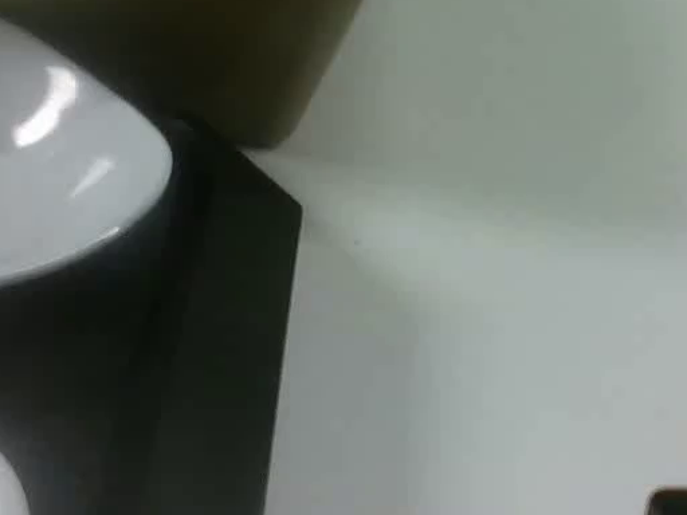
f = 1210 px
| the spot at column 113, row 110 z distance from camera (centimetres) | 37.6 |
| white table (x, y) | column 658, row 225 |
| point-to-point distance the spot at column 297, row 7–the spot at column 209, row 56 (centimetres) | 3.8 |
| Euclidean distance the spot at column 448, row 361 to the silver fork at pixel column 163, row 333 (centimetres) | no silver fork visible |
